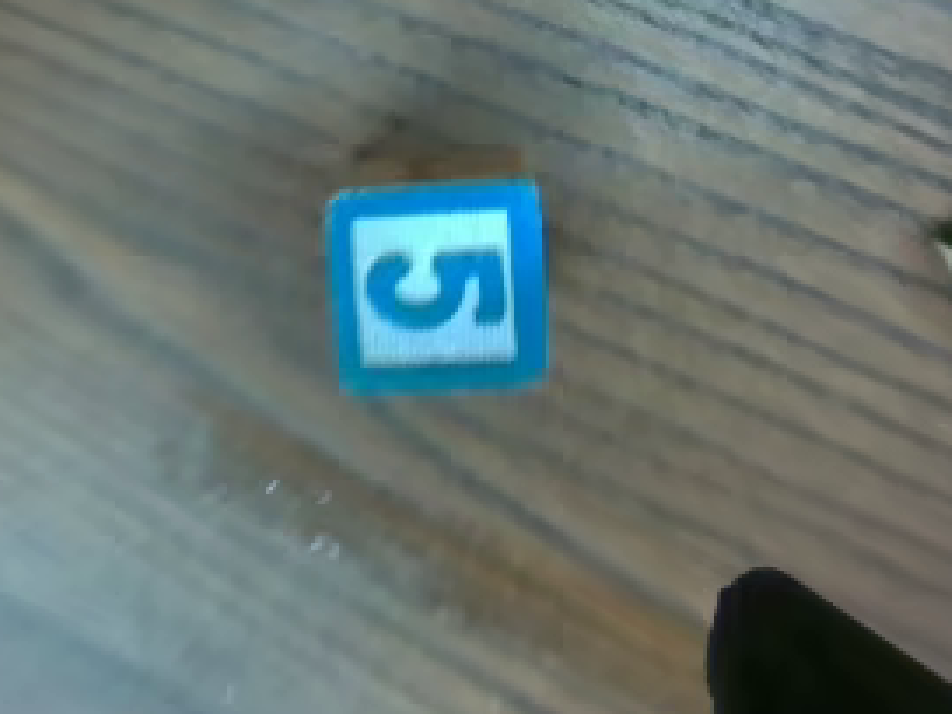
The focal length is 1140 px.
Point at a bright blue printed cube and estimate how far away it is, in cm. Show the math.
Location: (435, 243)
Opposite edges: (333, 293), (542, 282)
Span in the image = √((542 - 333)² + (293 - 282)²) = 209 px
True span ≈ 3.0 cm
Distance from the camera = focal length · true span / span in the image = 1140 · 3.0 / 209 = 16.4 cm
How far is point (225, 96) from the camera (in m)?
0.191
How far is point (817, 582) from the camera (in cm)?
19.7
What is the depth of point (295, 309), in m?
0.197
